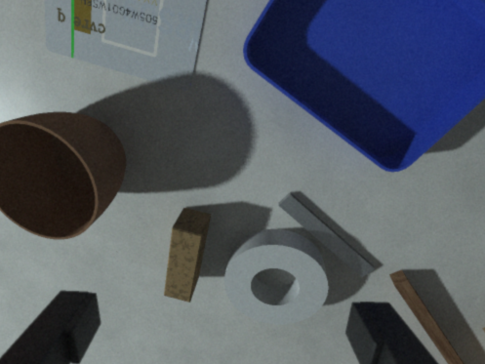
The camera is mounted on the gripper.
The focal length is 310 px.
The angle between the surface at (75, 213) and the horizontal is 83 degrees.
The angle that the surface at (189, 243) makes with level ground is 0 degrees.
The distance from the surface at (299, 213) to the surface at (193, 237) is 2.7 inches.
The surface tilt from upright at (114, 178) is 5 degrees.
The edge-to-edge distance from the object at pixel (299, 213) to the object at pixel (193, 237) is 1.8 inches.
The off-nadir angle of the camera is 23 degrees.
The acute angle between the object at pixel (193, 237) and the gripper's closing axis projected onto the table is 81 degrees.
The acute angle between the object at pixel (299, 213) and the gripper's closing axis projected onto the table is 38 degrees.
